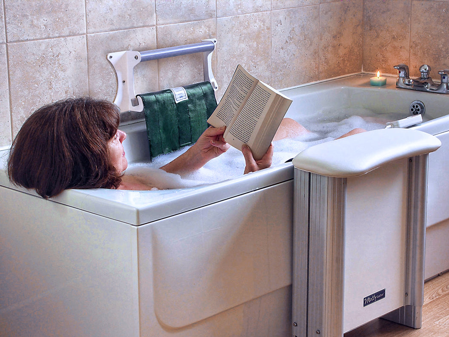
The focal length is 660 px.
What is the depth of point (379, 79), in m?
2.768
